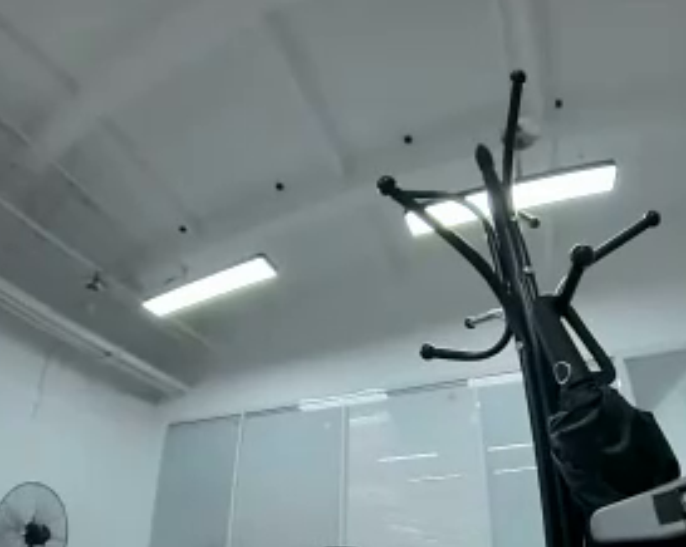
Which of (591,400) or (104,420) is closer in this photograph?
(591,400)

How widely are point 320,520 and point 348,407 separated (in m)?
1.02

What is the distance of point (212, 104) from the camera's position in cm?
289.3

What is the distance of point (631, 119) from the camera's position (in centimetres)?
257.0

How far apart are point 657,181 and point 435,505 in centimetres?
334.6

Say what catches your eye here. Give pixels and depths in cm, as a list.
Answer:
- rack (518, 289): 46.4 cm

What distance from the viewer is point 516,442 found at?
2450 mm

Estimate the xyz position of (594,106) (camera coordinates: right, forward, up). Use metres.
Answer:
(1.831, 2.584, 1.386)

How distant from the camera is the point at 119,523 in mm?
3088

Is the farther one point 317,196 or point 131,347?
point 131,347

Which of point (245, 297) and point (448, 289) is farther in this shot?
point (245, 297)

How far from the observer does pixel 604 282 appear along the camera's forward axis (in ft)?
9.63

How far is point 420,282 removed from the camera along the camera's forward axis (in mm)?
3704

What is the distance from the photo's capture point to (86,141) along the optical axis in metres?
3.01

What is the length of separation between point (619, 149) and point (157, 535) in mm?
5693

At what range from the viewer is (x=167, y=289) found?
10.029 ft

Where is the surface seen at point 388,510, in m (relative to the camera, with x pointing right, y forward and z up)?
(0.325, 2.506, -1.808)

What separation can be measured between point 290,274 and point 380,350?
127.5 cm
